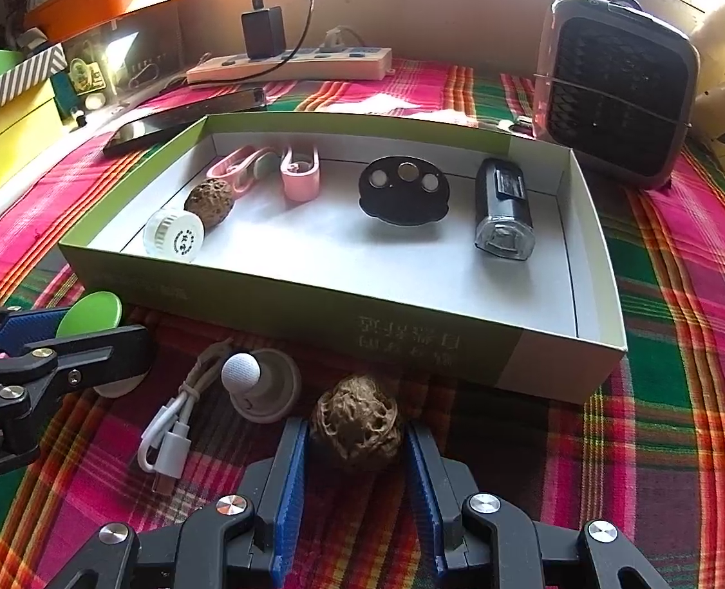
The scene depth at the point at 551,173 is 211mm.
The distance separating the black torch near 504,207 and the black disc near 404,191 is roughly 50mm.
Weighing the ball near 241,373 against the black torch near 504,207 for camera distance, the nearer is the ball.
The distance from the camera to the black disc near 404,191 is 195mm.
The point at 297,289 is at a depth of 124mm.
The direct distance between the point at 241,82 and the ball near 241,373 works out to 435mm.
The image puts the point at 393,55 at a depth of 497mm.
